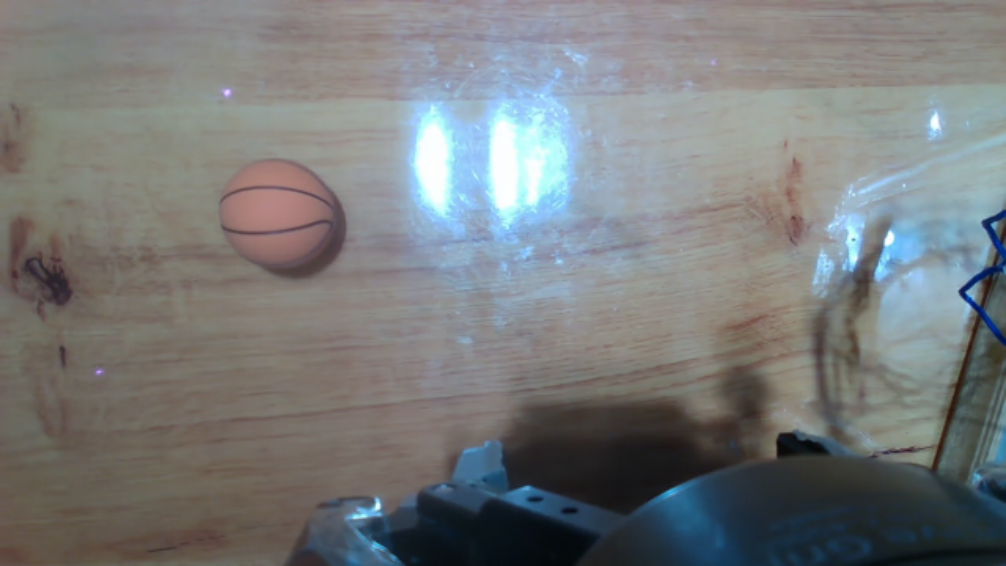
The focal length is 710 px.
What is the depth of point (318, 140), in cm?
42.5
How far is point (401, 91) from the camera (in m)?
0.424
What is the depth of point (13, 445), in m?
0.431
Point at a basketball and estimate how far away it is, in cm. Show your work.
Location: (277, 203)
Edges: (278, 159), (278, 268)
Size in pixels = 268 - 159 = 109 px
Real size ≈ 5.7 cm
Distance from the camera = focal length * real size / size in pixels = 710 * 5.7 / 109 = 37.1 cm
